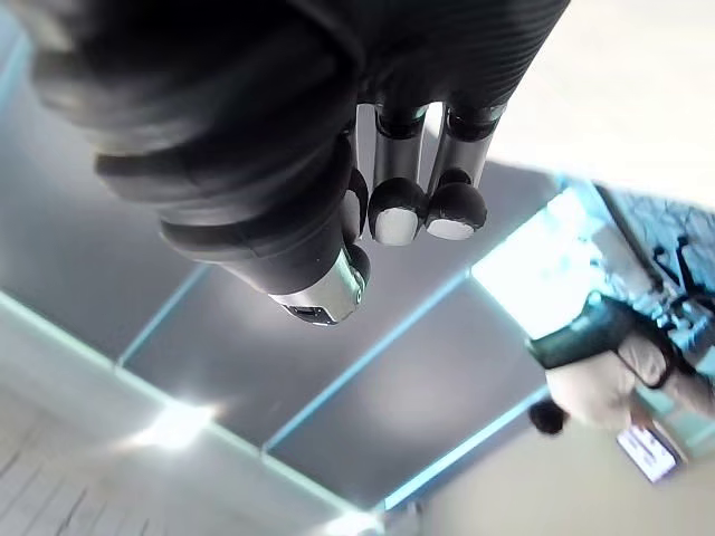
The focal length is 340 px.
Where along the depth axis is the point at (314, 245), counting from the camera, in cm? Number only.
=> 7.5
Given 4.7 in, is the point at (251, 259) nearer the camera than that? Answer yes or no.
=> yes
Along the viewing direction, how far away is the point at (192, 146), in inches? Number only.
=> 1.9
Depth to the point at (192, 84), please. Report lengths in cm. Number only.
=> 4.3
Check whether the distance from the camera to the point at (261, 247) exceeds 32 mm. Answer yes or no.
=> yes
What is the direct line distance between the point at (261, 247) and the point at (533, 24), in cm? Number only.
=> 7.5
